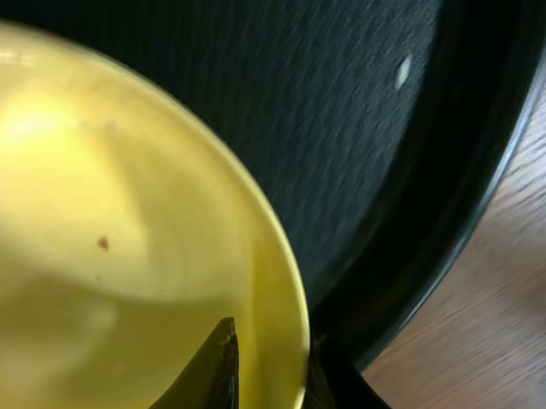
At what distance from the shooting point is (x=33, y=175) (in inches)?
4.10

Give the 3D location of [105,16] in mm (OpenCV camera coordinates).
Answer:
(-46, -51, 100)

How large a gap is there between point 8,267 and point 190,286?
0.183 feet

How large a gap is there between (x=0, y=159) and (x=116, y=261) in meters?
0.043

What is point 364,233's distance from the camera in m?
0.117

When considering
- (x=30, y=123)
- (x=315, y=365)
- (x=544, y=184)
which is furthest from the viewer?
(x=544, y=184)

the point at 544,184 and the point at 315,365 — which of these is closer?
the point at 315,365

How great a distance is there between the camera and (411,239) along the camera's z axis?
0.352 ft

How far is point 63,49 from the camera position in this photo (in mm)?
95

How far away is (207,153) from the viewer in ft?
0.341

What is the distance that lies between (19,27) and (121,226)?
0.197ft

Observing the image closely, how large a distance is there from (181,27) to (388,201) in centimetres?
7.9

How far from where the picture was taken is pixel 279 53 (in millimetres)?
104

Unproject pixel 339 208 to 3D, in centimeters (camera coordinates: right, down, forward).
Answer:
(2.1, 0.1, 11.6)

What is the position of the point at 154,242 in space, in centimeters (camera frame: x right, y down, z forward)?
(-3.5, 1.1, 11.0)

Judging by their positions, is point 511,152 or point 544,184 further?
point 544,184

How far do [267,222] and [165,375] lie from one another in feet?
0.197

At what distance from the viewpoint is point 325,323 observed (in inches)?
4.67

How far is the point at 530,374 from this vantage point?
13.7 cm

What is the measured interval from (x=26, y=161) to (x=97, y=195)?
0.070ft

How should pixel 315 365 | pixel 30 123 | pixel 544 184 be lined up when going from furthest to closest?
1. pixel 544 184
2. pixel 30 123
3. pixel 315 365

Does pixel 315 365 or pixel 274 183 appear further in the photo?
pixel 274 183

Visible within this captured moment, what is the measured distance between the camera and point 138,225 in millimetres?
108
